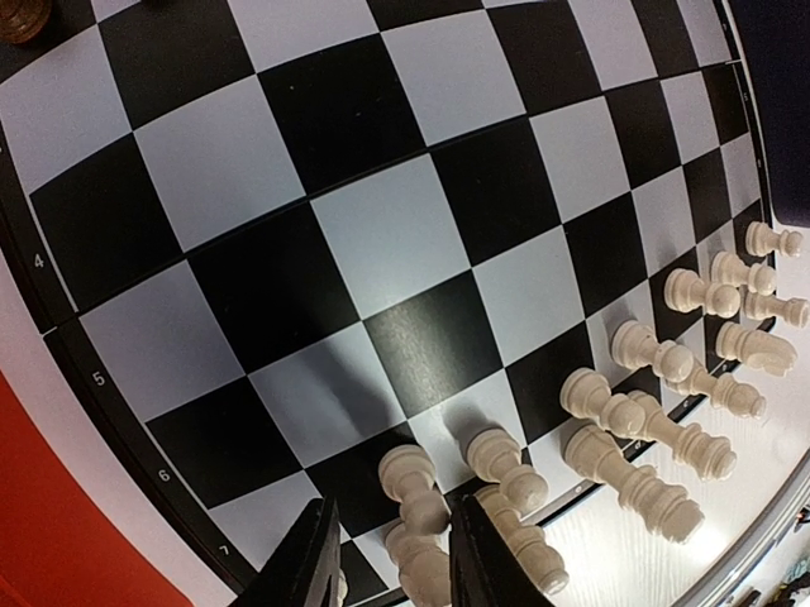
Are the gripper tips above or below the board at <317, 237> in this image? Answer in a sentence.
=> The gripper tips appear below the board at <317, 237> in the image.
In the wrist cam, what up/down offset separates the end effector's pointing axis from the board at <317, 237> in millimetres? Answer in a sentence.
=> Measured in the wrist cam image, the board's vertical distance from the end effector's aim line is 58mm up.
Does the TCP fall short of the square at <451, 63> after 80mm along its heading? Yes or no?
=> no
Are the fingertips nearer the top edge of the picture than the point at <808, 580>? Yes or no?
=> Yes.
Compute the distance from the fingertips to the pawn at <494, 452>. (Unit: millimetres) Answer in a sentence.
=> From the fingertips, the distance to the pawn at <494, 452> comes to 38mm.
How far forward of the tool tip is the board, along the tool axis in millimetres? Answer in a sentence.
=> Along the gripper's pointing direction, the board lies ahead of the fingertips by 34mm.
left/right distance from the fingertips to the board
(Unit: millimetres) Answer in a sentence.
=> The TCP must translate sideways to align with the board, by 17mm to the left.
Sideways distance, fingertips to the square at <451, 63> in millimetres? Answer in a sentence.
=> In the left-right direction, the square at <451, 63> is displaced from the claw by 15mm to the right.
